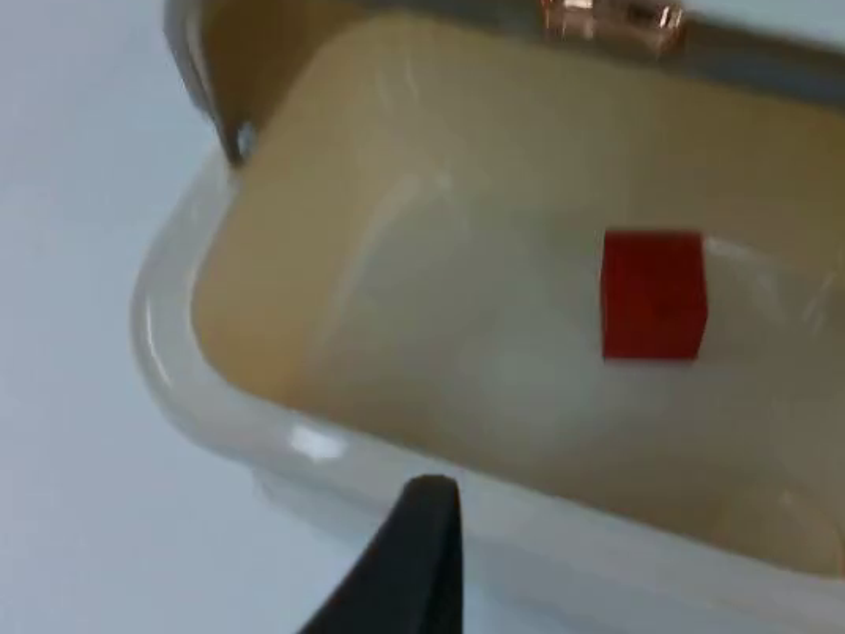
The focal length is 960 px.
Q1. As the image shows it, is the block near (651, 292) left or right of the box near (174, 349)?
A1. Right

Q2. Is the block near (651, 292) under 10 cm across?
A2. Yes

